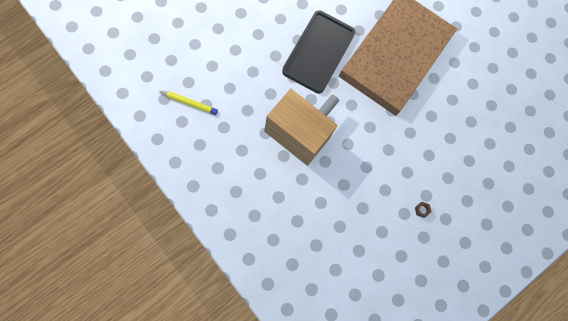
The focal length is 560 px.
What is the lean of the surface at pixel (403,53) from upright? 90°
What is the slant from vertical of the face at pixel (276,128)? 1°
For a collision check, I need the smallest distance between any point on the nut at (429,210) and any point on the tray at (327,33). 8.4 inches
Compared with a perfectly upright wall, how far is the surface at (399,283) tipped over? 90°
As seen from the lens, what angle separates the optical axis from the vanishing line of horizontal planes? 77°
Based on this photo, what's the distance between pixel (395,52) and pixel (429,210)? 9.3 inches
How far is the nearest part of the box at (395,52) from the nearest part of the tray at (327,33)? 0.3 inches
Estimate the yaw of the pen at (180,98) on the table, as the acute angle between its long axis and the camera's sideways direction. 20°
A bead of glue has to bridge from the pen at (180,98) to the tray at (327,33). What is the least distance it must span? 4.4 inches
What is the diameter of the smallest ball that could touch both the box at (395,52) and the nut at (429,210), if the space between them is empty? 5.2 inches
